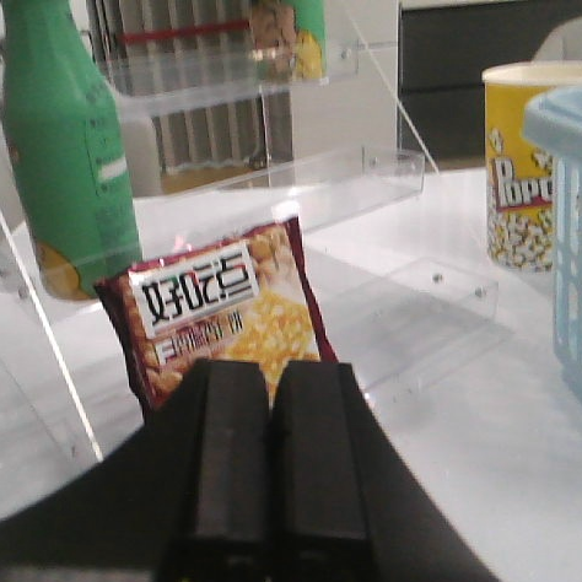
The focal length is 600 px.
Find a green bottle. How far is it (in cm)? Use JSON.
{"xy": [64, 147], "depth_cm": 33.8}
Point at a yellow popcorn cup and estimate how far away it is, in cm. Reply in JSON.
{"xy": [531, 161], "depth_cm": 54.4}
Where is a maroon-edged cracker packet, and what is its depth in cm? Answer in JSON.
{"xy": [224, 312], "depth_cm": 36.8}
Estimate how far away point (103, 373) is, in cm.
48.4
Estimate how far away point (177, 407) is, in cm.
9.6
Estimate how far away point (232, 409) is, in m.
0.10
